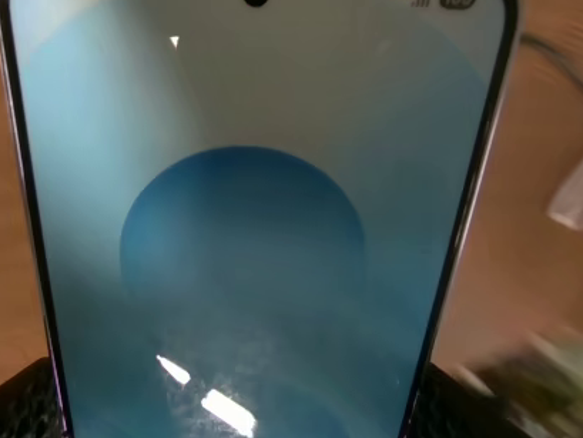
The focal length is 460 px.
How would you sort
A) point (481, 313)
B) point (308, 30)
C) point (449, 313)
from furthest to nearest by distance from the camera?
1. point (481, 313)
2. point (449, 313)
3. point (308, 30)

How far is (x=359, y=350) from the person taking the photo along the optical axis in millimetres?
85

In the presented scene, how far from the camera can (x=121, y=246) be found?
0.239 ft

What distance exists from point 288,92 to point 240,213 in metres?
0.020

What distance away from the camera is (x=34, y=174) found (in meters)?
0.067

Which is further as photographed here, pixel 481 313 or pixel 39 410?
pixel 481 313

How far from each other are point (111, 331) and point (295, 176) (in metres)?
0.042

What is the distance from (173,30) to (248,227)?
0.102 feet

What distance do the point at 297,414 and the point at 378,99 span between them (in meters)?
0.060

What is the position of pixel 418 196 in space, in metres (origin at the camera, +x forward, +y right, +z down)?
(0.075, 0.019, -0.004)

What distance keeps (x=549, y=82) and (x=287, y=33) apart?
0.294m

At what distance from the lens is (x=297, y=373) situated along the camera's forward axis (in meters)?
0.086

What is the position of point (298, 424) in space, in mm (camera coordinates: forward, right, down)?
(90, 1, 40)

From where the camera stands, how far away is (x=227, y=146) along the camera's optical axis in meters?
0.068

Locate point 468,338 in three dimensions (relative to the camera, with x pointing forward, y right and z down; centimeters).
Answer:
(56.4, 20.3, 14.0)

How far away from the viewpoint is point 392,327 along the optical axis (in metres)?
0.084

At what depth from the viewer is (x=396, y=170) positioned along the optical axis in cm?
7.3

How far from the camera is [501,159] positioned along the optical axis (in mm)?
334

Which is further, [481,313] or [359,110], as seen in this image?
[481,313]

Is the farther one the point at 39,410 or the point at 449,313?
the point at 449,313

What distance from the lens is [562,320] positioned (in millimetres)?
739

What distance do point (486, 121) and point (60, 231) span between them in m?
0.068

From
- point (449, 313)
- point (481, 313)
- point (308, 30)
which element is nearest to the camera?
point (308, 30)
